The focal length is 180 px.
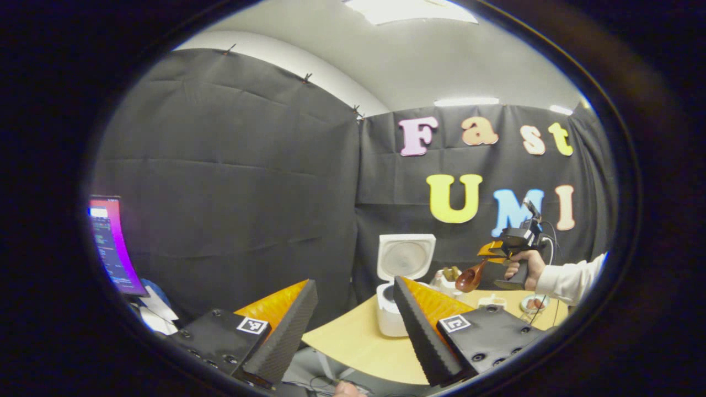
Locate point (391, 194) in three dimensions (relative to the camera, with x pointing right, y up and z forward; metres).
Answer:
(0.285, 0.055, 1.286)

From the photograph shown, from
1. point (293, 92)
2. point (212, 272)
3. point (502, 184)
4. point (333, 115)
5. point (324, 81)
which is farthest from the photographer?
point (324, 81)

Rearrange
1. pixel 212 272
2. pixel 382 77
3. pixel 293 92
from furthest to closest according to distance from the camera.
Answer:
pixel 382 77
pixel 293 92
pixel 212 272

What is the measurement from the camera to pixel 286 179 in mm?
913

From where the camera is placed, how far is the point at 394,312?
47.9 centimetres

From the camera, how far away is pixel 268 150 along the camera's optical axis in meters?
0.813

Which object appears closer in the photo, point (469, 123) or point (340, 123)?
point (469, 123)

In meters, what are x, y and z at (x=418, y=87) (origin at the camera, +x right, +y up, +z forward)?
(1.202, 2.360, 2.448)

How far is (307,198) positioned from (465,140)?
116.1cm

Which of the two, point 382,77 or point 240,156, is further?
point 382,77

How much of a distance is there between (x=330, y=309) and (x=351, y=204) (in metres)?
0.954

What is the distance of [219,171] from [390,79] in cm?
320.3

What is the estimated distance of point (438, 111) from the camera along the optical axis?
112.9 cm

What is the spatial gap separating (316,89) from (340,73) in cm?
198.6

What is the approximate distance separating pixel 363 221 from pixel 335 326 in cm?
91.8

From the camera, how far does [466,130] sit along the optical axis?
3.247 feet

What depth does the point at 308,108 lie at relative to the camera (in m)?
1.032

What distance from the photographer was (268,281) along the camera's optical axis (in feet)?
2.524

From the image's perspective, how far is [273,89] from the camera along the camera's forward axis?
0.783 m

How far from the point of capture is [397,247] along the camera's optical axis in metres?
0.775

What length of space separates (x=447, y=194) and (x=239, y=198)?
3.919 ft

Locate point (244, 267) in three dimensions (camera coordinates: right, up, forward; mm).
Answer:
(-522, -363, 677)

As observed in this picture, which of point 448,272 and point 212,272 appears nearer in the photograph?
point 212,272
